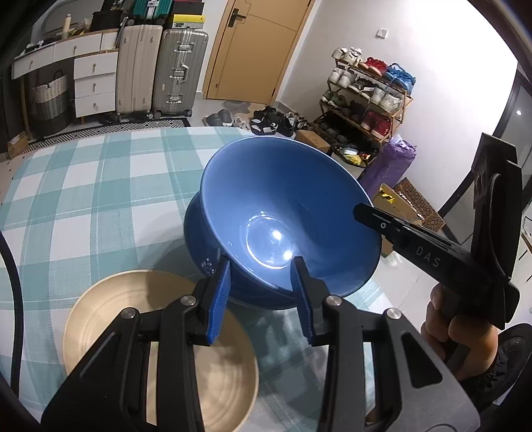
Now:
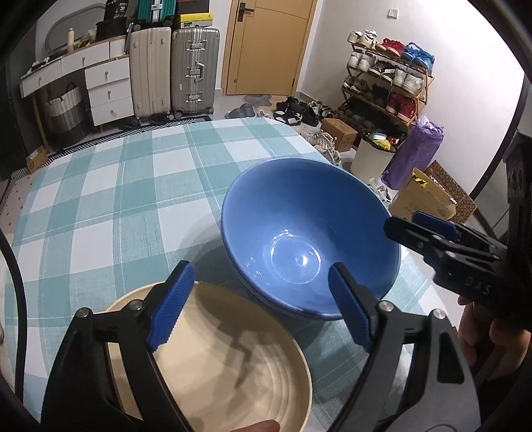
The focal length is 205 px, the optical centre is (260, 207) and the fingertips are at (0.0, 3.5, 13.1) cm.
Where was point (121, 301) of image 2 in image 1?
[95, 288]
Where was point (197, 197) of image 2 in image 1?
[167, 199]
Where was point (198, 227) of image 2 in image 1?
[166, 226]
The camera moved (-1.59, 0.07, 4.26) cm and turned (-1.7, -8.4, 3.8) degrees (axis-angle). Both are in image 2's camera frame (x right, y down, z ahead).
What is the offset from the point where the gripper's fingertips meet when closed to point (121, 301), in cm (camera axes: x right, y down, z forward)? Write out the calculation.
In image 1: (95, 288)
Lens distortion: too large to triangulate
Depth ≈ 17.4 cm
Right of the camera ≈ -15.8 cm
Down from the camera ≈ 10.7 cm
Offset = (right, down, depth) − fingertips = (-15.8, 10.7, 17.4) − (0.0, 3.5, 13.1) = (-15.8, 7.2, 4.3) cm
Between the fingers? no
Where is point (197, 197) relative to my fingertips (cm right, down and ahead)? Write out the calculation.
In image 1: (167, 199)
Lens distortion: small
Corrected for the turn = (167, 199) rotated by (1.7, 8.4, -3.8) degrees = (201, 198)
Shift in x = 201 − 197 = 4 px, too small to triangulate
Depth ≈ 36.1 cm
Right of the camera ≈ -11.4 cm
Down from the camera ≈ -1.8 cm
Offset = (right, down, depth) − fingertips = (-11.4, -1.8, 36.1) − (0.0, 3.5, 13.1) = (-11.4, -5.3, 23.0) cm
Between the fingers? no
